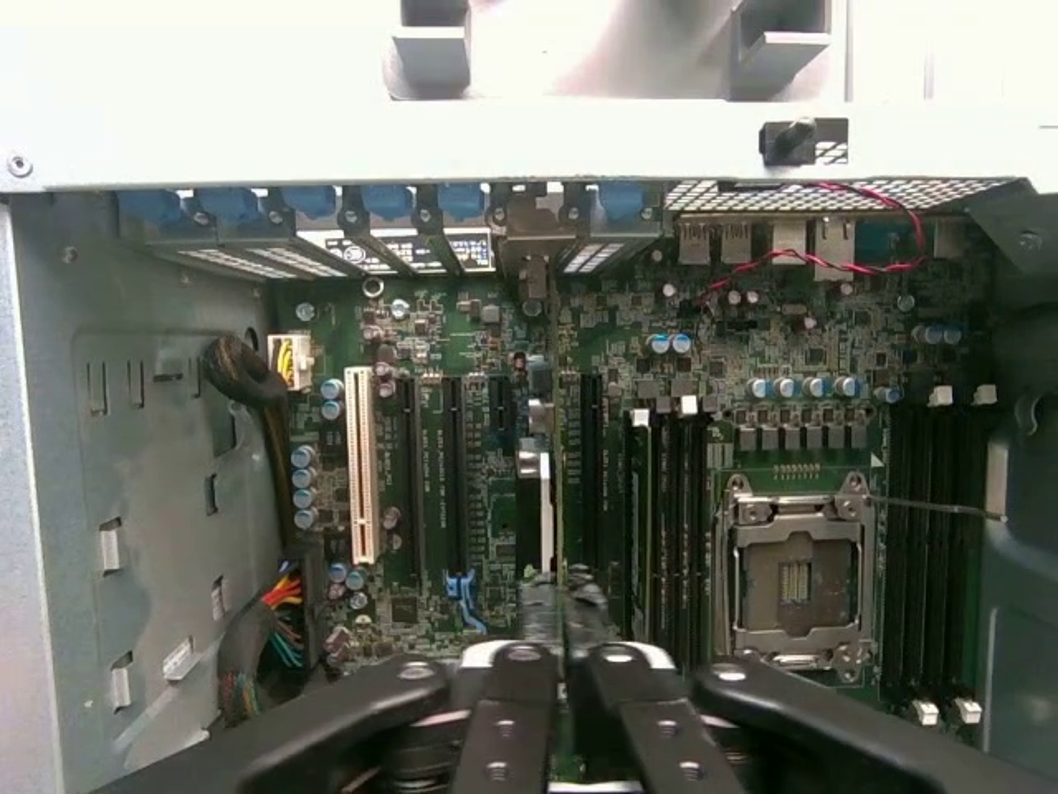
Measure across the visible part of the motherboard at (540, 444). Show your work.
Real size ≈ 29.9 cm
Edge pixels: (289, 428), (941, 471)
Apparent size = √((941 - 289)² + (471 - 428)²) = 653 px
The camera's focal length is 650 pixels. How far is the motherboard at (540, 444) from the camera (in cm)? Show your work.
Distance = focal length × real size / apparent size = 650 × 29.9 / 653 = 29.8 cm
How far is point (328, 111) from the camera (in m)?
0.135
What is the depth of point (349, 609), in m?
0.298
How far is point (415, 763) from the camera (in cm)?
9.1
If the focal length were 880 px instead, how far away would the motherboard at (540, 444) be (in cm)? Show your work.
Distance = focal length × real size / apparent size = 880 × 29.9 / 653 = 40.3 cm
